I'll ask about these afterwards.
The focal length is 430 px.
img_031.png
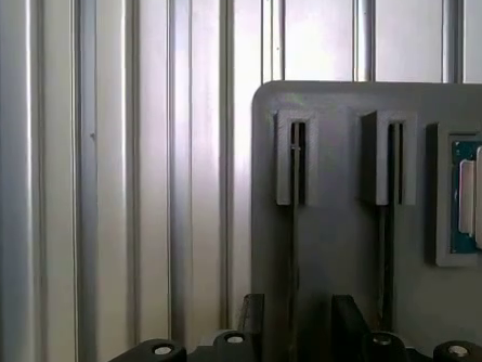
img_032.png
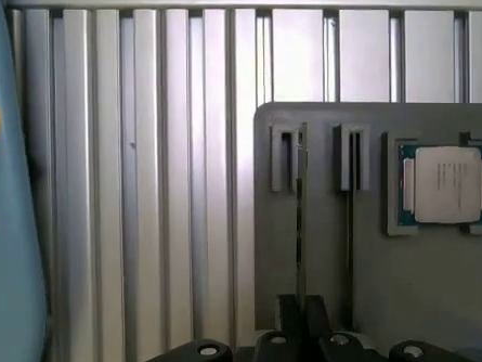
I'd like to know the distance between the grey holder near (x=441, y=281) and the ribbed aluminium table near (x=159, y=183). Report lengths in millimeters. Approx. 174 millimeters.
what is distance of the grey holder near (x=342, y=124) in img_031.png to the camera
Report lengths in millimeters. Approx. 176 millimeters.
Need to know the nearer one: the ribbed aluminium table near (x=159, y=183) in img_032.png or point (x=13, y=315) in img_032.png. Point (x=13, y=315) in img_032.png.
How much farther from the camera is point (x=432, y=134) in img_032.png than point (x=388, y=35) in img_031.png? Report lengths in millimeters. 57 millimeters.
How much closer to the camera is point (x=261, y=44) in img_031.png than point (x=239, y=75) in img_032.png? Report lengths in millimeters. 66 millimeters.
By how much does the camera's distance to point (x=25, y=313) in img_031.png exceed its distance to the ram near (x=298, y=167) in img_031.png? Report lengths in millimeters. Approx. 32 millimeters.
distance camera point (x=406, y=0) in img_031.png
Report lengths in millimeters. Approx. 182 millimeters.
